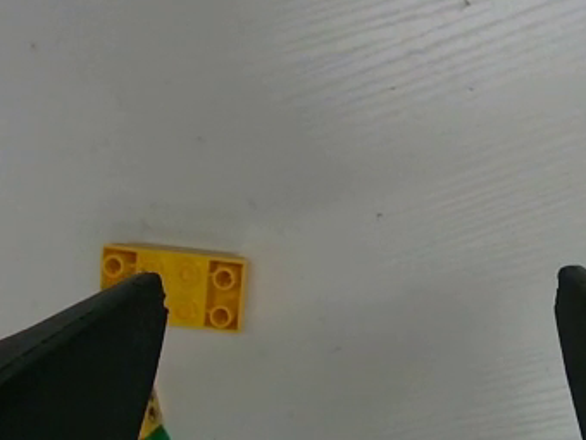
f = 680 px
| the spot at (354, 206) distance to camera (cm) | 30.0 |
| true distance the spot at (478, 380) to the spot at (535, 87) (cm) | 13.1 |
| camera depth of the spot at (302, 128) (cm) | 30.1 |
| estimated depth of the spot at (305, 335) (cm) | 30.9 |
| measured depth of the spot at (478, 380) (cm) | 29.7 |
